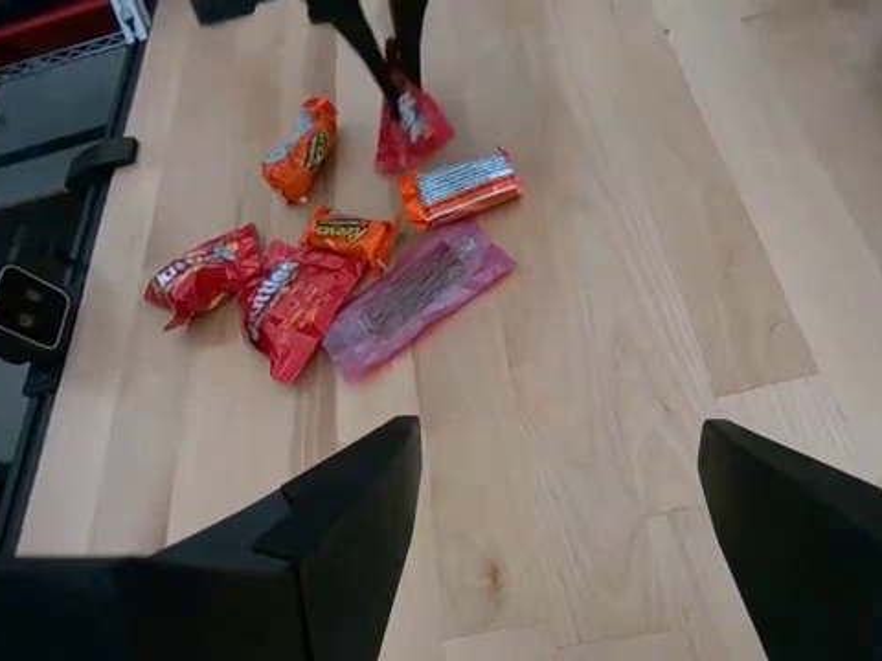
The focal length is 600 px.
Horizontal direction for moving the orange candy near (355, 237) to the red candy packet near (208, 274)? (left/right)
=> Left.
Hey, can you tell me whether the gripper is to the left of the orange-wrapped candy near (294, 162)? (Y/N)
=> N.
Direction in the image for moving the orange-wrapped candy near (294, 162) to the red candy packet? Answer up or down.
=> Down.
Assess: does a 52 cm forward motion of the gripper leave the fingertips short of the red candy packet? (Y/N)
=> N.
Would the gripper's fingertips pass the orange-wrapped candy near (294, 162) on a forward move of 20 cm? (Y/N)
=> N.
